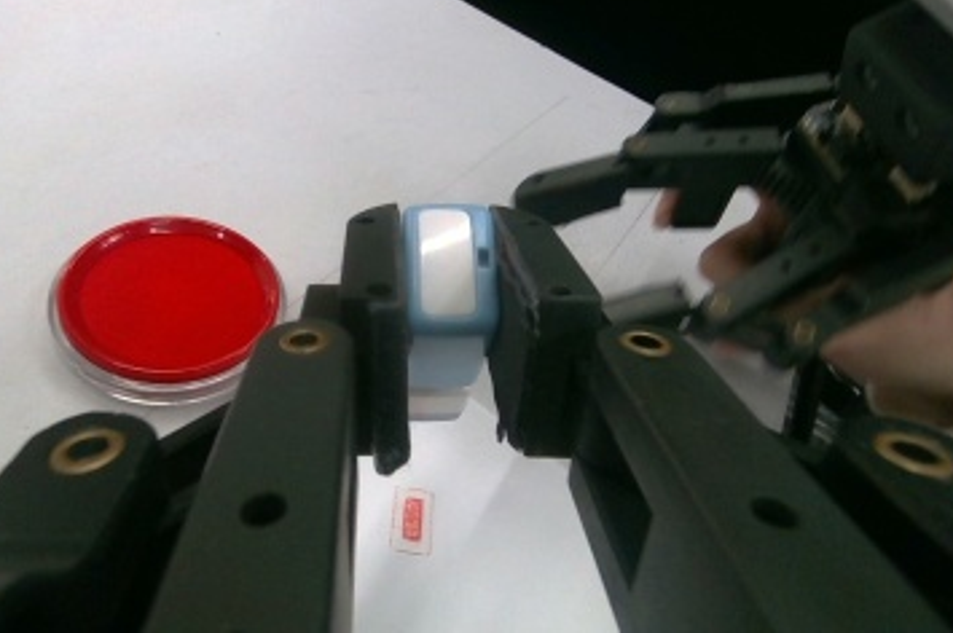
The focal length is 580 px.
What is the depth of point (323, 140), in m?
0.314
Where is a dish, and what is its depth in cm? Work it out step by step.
Pixel: (165, 301)
Endpoints: (52, 311), (280, 311)
Apparent span = 280 - 52 = 228 px
Physical span ≈ 7.4 cm
Distance = focal length * physical span / apparent span = 580 * 7.4 / 228 = 18.8 cm
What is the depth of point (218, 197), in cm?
26.6
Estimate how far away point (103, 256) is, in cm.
21.2
